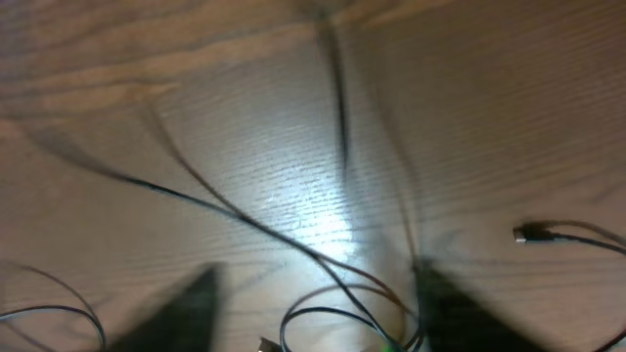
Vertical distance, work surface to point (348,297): 0.000 m
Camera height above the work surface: 0.239 m
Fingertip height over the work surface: 0.167 m
